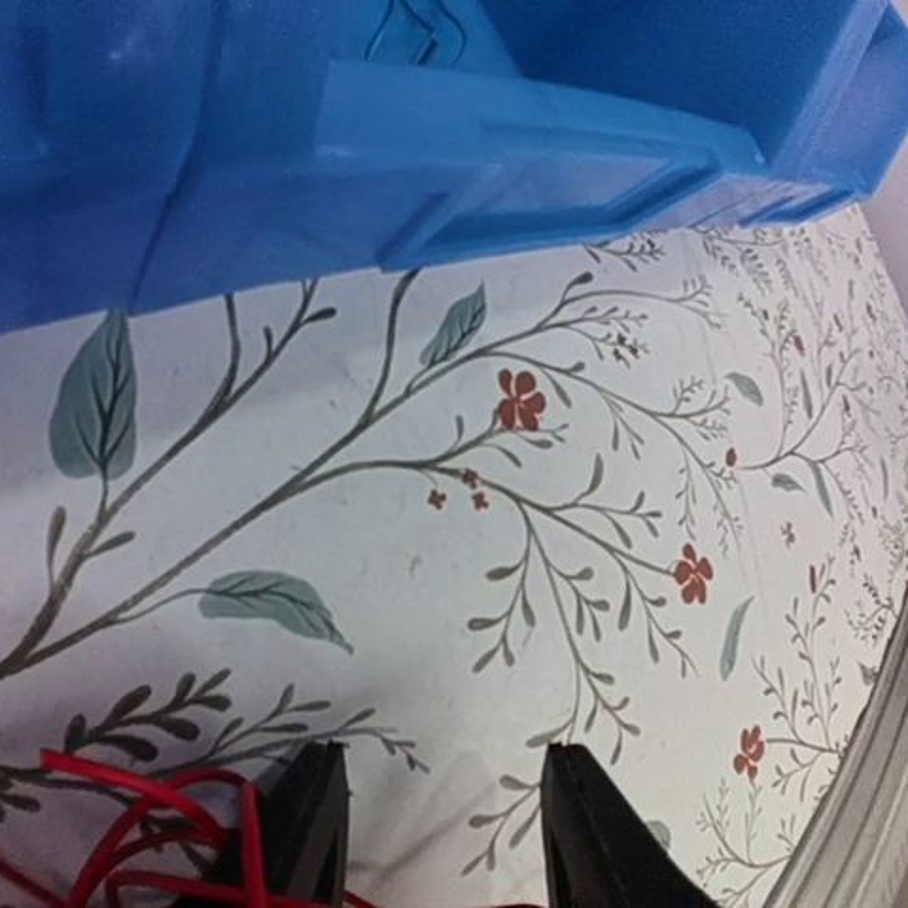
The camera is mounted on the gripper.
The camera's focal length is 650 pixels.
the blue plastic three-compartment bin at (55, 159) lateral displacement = 0.029 m left
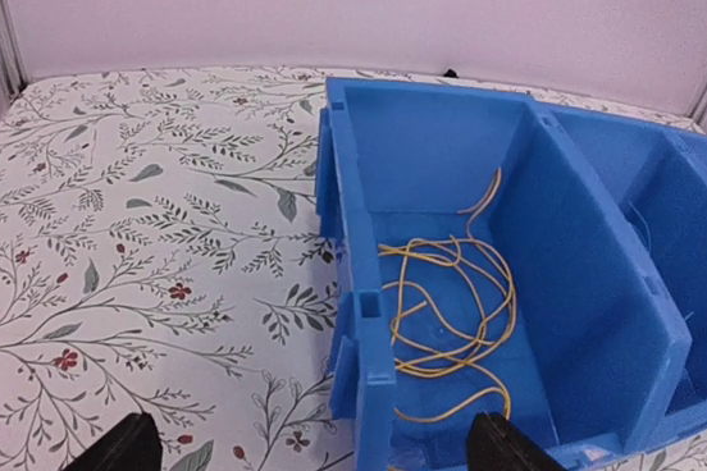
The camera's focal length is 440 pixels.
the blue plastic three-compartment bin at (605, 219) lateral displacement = 0.153 m right
